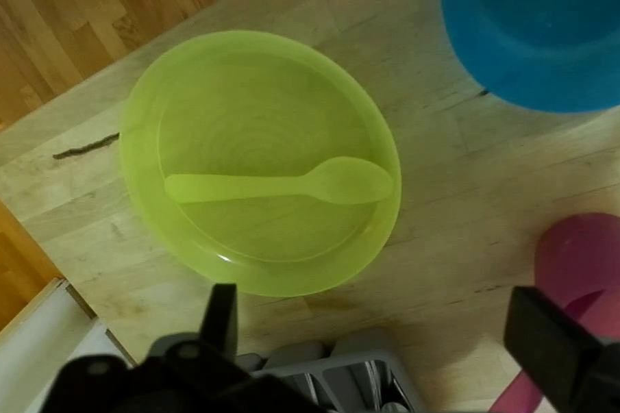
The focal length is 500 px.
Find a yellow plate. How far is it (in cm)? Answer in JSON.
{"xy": [257, 110], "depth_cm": 31.3}
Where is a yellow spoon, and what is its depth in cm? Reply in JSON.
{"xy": [277, 187], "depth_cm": 32.9}
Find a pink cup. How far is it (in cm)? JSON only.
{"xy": [594, 253], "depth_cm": 25.7}
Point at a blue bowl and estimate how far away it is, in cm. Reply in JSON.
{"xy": [573, 62], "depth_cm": 24.9}
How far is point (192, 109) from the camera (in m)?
0.324
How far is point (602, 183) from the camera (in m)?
0.286
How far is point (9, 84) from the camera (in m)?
1.452
